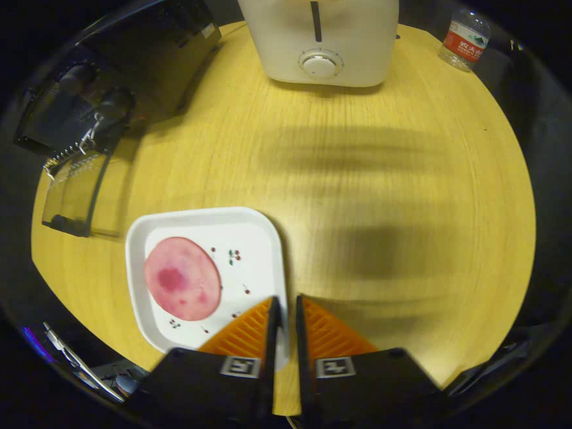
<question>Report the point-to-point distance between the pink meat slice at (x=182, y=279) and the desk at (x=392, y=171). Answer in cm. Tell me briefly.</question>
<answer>I'd say 20.2 cm.</answer>
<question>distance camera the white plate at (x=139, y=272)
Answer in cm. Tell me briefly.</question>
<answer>It's about 16.1 cm away.</answer>
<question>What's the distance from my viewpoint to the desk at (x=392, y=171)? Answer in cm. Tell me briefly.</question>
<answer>Around 15.1 cm.</answer>
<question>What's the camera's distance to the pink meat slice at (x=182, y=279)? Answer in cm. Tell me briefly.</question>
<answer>I'd say 15.4 cm.</answer>
